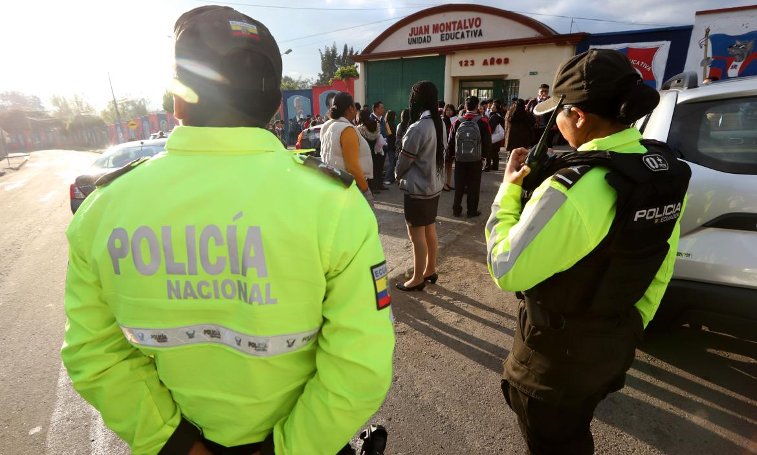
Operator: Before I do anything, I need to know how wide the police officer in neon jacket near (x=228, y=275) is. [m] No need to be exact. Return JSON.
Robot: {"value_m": 0.6}
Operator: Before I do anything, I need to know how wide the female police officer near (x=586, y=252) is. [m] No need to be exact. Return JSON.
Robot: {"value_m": 0.5}
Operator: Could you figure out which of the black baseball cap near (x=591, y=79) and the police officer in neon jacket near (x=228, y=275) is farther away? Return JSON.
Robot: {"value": "black baseball cap"}
